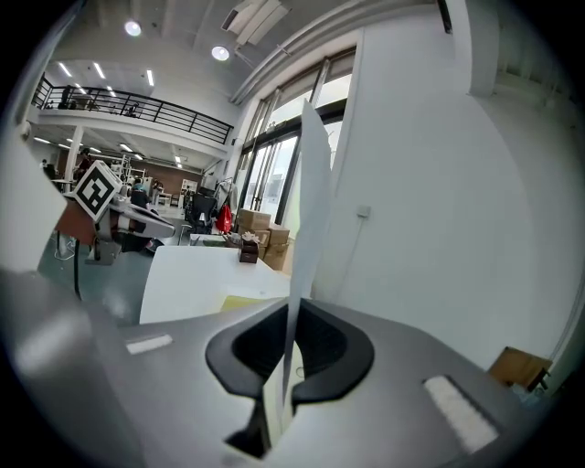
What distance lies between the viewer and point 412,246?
704 mm

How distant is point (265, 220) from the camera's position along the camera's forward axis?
143.4cm

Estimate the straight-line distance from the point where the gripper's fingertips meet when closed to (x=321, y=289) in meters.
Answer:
1.17

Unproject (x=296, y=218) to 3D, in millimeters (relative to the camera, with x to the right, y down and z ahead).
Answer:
(38, -171, 1970)

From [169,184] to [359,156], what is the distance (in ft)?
23.93

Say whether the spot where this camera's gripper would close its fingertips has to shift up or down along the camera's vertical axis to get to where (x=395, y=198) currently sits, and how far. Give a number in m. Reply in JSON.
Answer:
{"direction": "up", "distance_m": 0.272}

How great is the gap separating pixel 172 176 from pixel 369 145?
7348 mm

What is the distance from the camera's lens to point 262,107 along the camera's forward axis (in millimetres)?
3531

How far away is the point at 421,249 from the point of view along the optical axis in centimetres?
66.1

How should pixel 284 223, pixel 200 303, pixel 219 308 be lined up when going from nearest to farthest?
1. pixel 219 308
2. pixel 200 303
3. pixel 284 223

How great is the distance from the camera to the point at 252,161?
10.369ft

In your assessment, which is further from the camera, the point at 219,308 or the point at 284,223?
the point at 284,223

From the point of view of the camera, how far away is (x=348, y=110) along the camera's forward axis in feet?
3.56

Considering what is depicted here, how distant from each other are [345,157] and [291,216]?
1.16 meters

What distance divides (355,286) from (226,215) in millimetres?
2959

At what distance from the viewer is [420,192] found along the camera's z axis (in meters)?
0.69

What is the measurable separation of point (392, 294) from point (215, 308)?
989mm

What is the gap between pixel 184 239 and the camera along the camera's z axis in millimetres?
2555

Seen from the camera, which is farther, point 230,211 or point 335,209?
point 230,211

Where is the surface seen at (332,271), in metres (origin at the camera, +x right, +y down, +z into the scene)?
(0.318, 0.335, 1.098)

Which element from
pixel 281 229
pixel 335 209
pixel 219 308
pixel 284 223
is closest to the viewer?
pixel 219 308

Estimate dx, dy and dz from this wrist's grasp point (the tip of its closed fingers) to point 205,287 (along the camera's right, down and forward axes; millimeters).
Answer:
(-329, 162, 341)

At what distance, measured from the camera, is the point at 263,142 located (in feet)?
9.30

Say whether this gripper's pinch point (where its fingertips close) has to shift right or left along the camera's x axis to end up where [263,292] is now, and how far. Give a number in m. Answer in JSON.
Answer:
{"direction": "left", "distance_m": 0.094}

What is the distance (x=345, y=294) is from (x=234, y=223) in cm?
319.8

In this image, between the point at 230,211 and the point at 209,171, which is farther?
the point at 209,171

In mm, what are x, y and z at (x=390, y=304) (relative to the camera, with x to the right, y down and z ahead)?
(645, 494, 742)
